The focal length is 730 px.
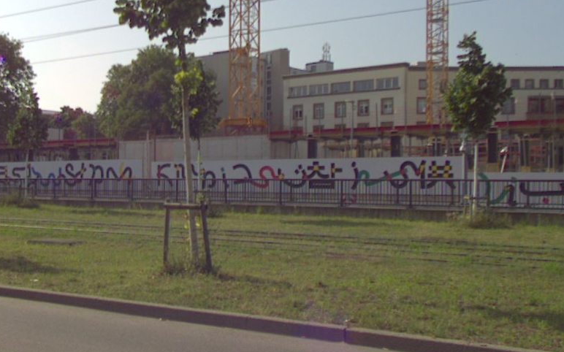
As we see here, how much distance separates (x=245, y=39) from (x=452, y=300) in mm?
46235

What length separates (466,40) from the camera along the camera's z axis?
24249mm

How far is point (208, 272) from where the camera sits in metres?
9.77

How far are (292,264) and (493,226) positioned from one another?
1283 centimetres

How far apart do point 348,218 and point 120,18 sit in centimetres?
1647

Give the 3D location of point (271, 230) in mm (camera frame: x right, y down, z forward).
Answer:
(-349, 1474, 20708)

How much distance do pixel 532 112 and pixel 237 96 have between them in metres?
19.7

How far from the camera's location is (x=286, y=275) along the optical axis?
1035cm

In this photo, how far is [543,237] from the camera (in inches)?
812

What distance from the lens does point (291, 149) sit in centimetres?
5327

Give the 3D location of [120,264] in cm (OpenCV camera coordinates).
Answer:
(-247, 132, 1100)

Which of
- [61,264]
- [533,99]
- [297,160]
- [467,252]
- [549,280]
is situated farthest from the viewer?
[297,160]

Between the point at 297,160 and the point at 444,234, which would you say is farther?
the point at 297,160

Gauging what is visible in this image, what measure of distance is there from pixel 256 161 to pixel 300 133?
4735 millimetres

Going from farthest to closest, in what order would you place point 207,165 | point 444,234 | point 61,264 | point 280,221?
1. point 207,165
2. point 280,221
3. point 444,234
4. point 61,264

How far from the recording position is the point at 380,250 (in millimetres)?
15411

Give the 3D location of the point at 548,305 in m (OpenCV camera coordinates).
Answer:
(2.71, 1.33, 8.53)

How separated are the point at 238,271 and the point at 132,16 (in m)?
3.94

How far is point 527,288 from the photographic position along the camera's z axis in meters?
10.2

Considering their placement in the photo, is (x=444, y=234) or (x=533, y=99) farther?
(x=533, y=99)

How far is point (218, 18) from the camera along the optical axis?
1011 cm

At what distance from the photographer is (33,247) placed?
14063 millimetres
